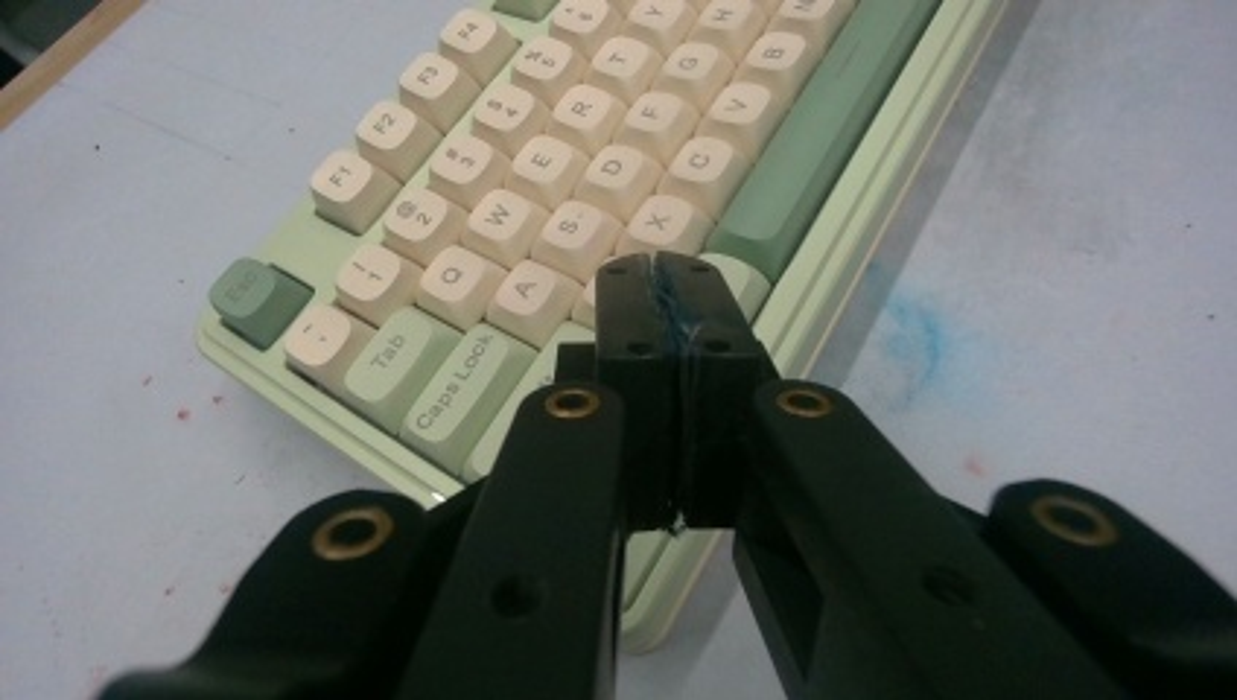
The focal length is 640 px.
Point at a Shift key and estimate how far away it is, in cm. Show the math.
Pixel: (456, 403)
Endpoints: (427, 453), (504, 333)
Apparent size = √((504 - 427)² + (453 - 333)²) = 143 px
Actual size ≈ 3.0 cm
Distance from the camera = focal length × actual size / apparent size = 640 × 3.0 / 143 = 13.4 cm
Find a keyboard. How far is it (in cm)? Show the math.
Pixel: (599, 132)
Endpoints: (200, 346), (966, 72)
Apparent size = √((966 - 200)² + (346 - 72)²) = 814 px
Actual size ≈ 21.3 cm
Distance from the camera = focal length × actual size / apparent size = 640 × 21.3 / 814 = 16.7 cm
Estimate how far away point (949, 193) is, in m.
0.162
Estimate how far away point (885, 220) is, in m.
0.154
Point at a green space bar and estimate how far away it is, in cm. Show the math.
Pixel: (765, 220)
Endpoints: (793, 108), (856, 145)
Apparent size = √((856 - 793)² + (145 - 108)²) = 73 px
Actual size ≈ 1.7 cm
Distance from the camera = focal length × actual size / apparent size = 640 × 1.7 / 73 = 14.9 cm
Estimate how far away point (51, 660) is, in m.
0.165
